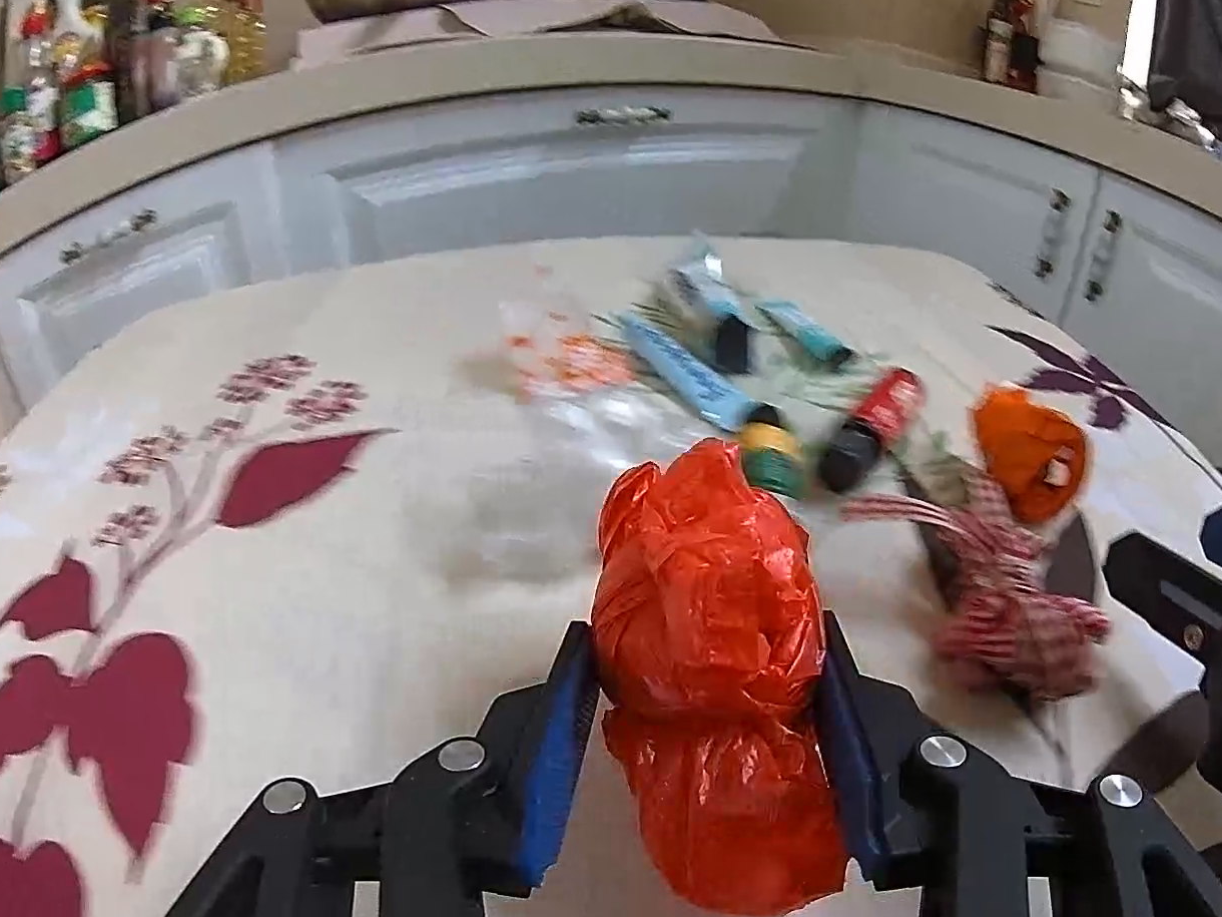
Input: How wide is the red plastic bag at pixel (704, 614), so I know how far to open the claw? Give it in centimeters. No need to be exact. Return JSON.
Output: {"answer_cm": 4}
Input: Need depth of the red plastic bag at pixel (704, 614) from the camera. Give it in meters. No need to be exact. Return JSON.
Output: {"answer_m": 0.09}
